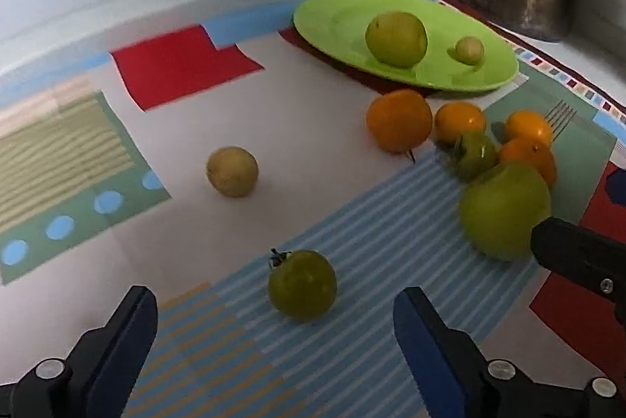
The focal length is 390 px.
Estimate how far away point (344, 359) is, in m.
0.147
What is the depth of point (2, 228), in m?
0.190
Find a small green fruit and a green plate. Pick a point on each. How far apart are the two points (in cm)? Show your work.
Small green fruit: pixel (302, 278), depth ~ 14.9 cm
Green plate: pixel (334, 21), depth ~ 35.5 cm
Offset in the image plane ~ 20.6 cm
Depth offset = 35.5 - 14.9 = 20.6 cm
Total distance = sqrt(offset in the image plane**2 + depth offset**2) = sqrt(20.6**2 + 20.6**2) = 29.1 cm
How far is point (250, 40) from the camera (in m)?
0.337
